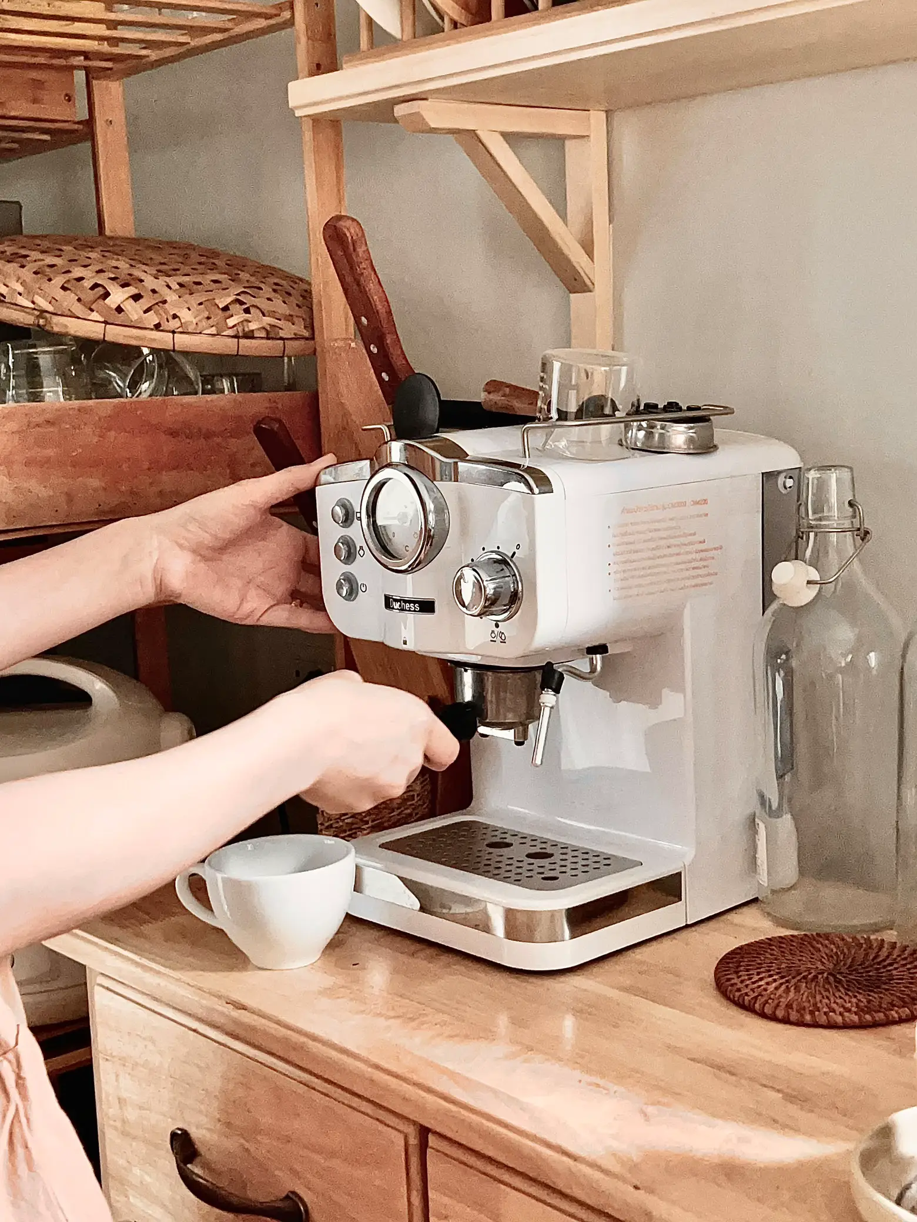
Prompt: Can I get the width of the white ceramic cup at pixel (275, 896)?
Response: I'd put it at 0.08 metres.

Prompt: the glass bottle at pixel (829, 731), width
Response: It measures about 0.09 metres.

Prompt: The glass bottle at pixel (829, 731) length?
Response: It's 0.29 metres long.

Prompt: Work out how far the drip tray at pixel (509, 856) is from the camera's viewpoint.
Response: It's roughly 1.40 metres from the lens.

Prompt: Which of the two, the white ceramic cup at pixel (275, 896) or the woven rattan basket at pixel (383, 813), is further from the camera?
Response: The woven rattan basket.

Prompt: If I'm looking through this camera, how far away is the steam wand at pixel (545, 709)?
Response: Looks like 1.35 metres.

